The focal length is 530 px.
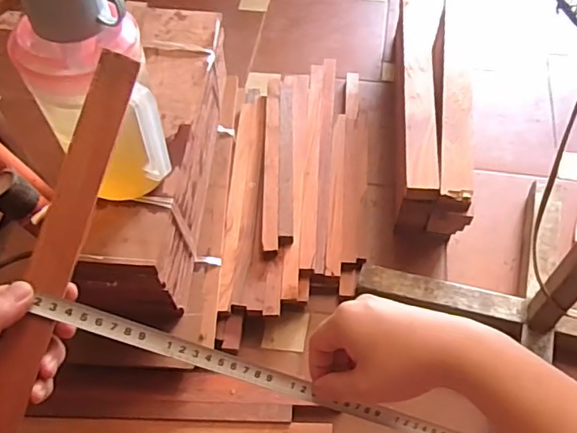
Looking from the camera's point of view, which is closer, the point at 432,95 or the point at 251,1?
the point at 432,95

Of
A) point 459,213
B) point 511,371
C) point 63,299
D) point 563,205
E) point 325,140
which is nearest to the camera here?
point 511,371

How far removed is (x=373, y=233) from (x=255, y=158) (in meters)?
0.274

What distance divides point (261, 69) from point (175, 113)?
50.4 centimetres

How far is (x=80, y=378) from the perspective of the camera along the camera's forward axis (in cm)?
79.7

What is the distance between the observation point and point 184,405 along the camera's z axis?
78.7 centimetres

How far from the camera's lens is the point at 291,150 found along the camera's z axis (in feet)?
3.400

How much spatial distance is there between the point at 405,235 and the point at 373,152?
20.0cm

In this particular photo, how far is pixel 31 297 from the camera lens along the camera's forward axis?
1.117ft

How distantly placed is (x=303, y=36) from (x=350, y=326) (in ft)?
3.740

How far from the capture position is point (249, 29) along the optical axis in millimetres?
1398

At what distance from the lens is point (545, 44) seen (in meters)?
1.333

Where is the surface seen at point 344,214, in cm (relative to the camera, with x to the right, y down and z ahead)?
(10.7, -0.1, 100.6)

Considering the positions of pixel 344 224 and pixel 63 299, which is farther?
pixel 344 224

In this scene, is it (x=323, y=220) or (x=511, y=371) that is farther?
(x=323, y=220)

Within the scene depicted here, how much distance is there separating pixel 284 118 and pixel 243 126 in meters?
0.087

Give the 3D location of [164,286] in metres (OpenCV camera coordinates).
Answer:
(-0.168, 0.098, 0.722)

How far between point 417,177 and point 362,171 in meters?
0.205

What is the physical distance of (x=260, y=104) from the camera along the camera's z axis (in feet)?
3.736

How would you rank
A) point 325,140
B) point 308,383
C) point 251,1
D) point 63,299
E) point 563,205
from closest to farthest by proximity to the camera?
point 63,299 → point 308,383 → point 563,205 → point 325,140 → point 251,1

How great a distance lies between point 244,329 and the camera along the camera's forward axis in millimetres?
864

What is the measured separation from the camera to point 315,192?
3.318ft

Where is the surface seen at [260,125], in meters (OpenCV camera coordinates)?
(-0.055, -0.179, 1.110)
